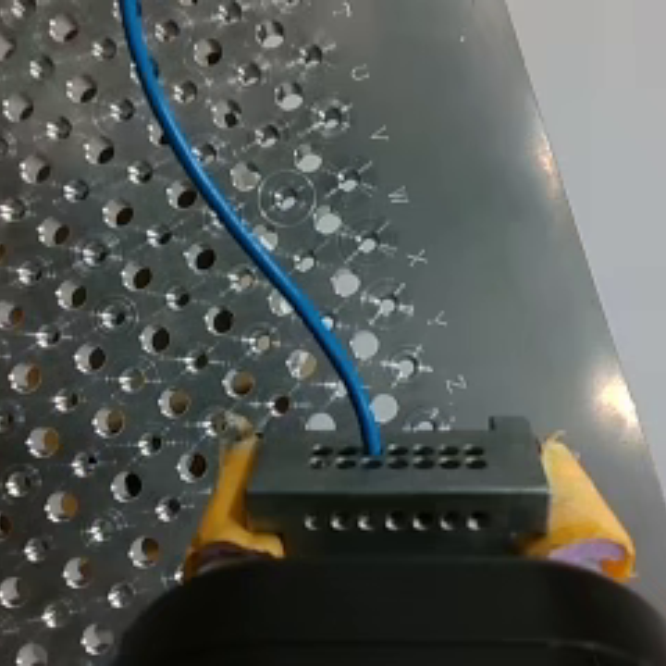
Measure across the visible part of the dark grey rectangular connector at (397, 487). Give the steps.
Actual size ≈ 3.8 cm
Edge pixels: (248, 490), (544, 486)
Apparent size = √((544 - 248)² + (490 - 486)²) = 296 px
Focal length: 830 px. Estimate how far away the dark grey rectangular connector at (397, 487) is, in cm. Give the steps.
Distance = focal length × actual size / apparent size = 830 × 3.8 / 296 = 10.7 cm
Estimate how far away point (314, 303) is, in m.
0.253
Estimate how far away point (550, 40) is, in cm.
26.3
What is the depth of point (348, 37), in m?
0.258
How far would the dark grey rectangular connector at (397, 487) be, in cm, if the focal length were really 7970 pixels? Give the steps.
Distance = focal length × actual size / apparent size = 7970 × 3.8 / 296 = 102.3 cm
